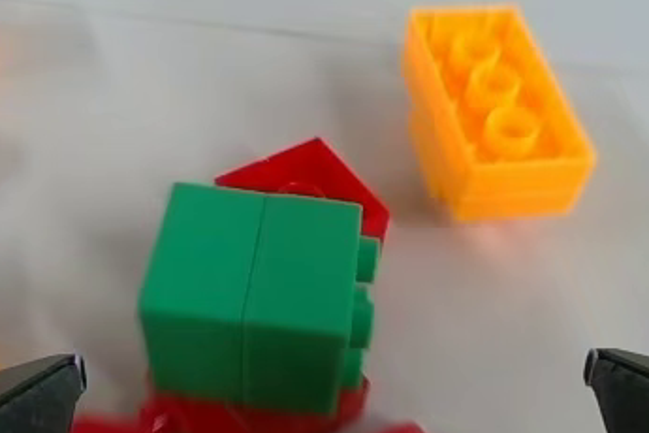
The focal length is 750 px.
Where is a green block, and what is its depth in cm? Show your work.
Position in the image: (198, 272)
Edges: (184, 393), (210, 186)
Apparent size = sqrt((210 - 184)^2 + (393 - 186)^2) = 209 px
True size: about 4.0 cm
Distance = focal length * true size / apparent size = 750 * 4.0 / 209 = 14.4 cm
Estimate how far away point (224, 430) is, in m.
0.143
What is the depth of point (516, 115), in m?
0.177
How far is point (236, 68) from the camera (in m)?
0.220
